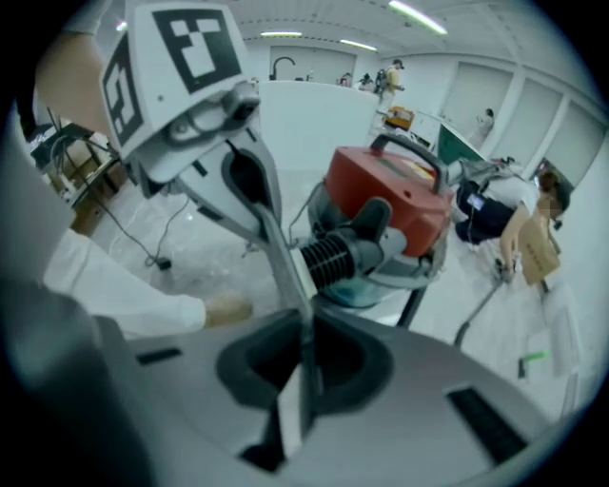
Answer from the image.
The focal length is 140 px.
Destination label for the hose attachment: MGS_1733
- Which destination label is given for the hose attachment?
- MGS_1733
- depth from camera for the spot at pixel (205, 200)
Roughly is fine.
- Close to 8 centimetres.
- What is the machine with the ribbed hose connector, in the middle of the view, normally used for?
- Vacuuming up dirt
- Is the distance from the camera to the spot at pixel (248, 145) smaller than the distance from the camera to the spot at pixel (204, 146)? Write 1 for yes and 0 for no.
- 0
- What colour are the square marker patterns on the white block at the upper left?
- Black and white
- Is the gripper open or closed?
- The gripper looks closed or nearly closed.
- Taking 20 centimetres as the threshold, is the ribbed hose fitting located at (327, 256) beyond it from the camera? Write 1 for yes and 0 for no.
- 0
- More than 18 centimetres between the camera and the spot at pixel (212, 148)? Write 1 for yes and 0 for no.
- 0
